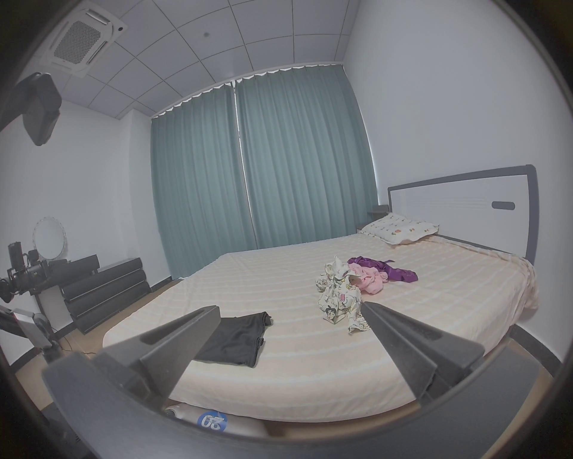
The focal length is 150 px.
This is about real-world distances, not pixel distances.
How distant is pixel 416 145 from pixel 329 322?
1.489 metres

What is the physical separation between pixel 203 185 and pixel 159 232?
1.145 m

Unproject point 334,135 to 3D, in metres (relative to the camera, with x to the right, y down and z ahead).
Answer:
(0.620, -1.213, 1.754)

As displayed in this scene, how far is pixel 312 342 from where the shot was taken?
1.256ft

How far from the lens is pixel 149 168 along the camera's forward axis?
1.917m

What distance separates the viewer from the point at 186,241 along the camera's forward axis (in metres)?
2.121

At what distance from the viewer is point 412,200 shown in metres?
1.158

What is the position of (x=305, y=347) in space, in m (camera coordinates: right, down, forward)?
(0.053, 0.328, 0.366)

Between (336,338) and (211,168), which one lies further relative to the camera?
(211,168)

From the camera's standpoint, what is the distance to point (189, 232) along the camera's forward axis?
6.874 ft

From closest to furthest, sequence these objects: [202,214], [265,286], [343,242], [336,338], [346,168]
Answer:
1. [336,338]
2. [265,286]
3. [343,242]
4. [346,168]
5. [202,214]

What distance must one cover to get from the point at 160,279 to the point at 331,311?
264.7cm

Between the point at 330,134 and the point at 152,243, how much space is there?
9.865 feet

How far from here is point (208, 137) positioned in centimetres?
186.4

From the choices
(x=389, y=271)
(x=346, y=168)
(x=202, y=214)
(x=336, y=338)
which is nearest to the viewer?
(x=336, y=338)

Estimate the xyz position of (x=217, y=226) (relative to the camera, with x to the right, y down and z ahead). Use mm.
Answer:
(-953, -49, 2052)

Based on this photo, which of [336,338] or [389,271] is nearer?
[336,338]

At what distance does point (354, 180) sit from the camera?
183.5cm

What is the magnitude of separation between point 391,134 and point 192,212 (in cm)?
266.5

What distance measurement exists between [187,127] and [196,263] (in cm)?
210.9

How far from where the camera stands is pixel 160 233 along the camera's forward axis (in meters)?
2.108

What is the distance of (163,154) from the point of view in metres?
1.933
